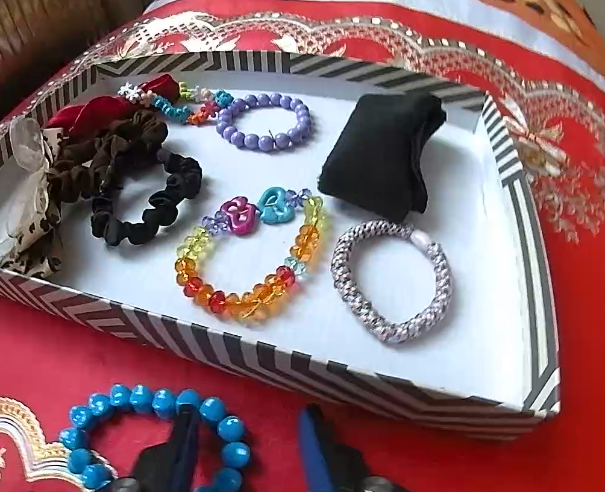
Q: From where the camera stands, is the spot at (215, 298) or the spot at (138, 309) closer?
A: spot at (138, 309)
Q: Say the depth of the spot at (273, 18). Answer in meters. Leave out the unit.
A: 0.353
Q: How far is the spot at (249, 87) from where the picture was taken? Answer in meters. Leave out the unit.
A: 0.279
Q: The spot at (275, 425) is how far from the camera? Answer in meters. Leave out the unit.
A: 0.120
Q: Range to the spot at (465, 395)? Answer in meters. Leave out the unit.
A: 0.091
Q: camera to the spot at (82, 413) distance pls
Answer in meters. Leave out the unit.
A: 0.111
